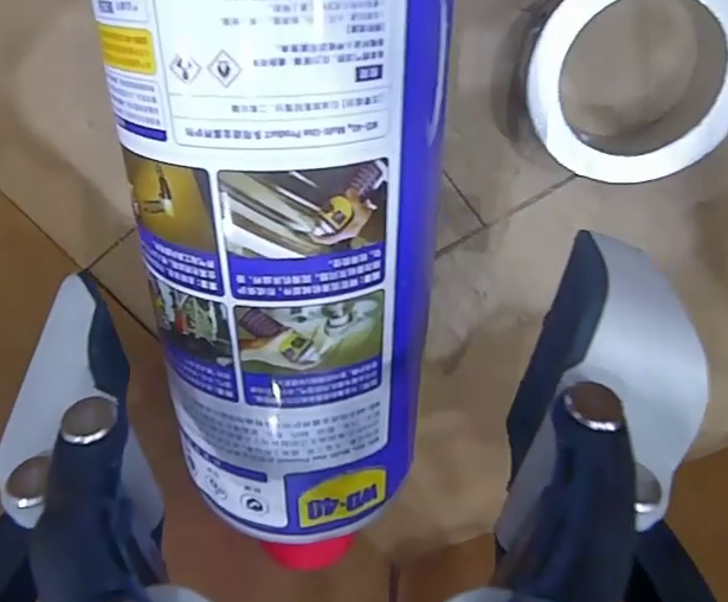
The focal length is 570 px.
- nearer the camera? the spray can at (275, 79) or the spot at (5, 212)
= spray can at (275, 79)
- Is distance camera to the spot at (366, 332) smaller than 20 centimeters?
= yes
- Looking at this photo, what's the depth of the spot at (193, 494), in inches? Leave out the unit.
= 7.3
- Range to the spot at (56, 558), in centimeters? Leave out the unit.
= 7.1
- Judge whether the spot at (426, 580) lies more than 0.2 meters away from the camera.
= yes
